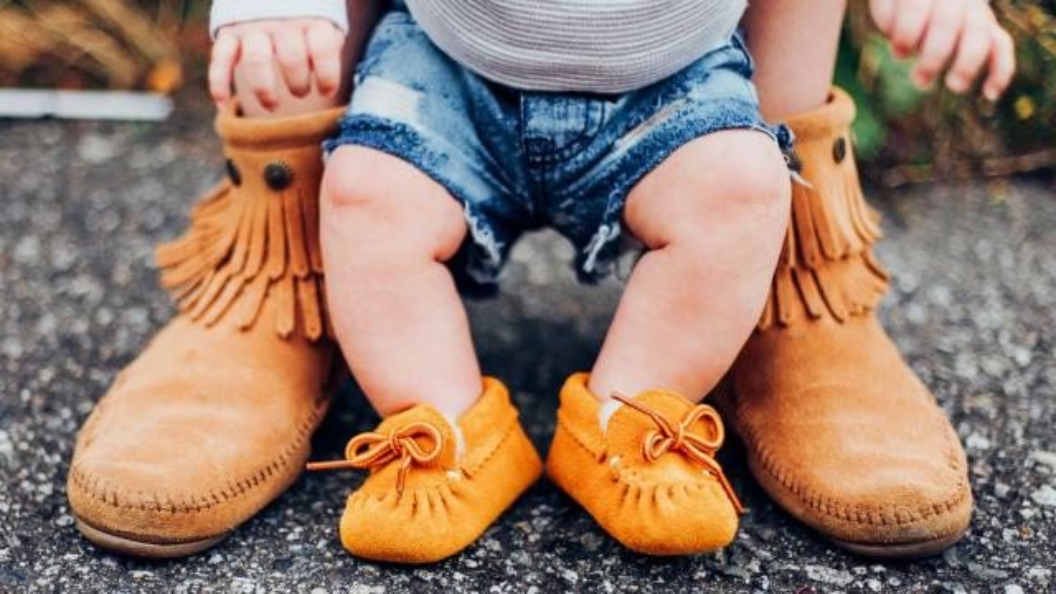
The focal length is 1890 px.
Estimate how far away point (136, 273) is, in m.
1.057
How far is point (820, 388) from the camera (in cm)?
82.9
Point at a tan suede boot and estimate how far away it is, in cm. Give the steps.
Position in the image: (842, 377)
Edge pixels: (792, 119), (878, 555)
Apparent size = √((878 - 792)² + (555 - 119)²) = 444 px
Actual size ≈ 19.5 cm
Distance = focal length · actual size / apparent size = 1890 · 19.5 / 444 = 83.0 cm
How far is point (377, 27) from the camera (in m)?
0.846
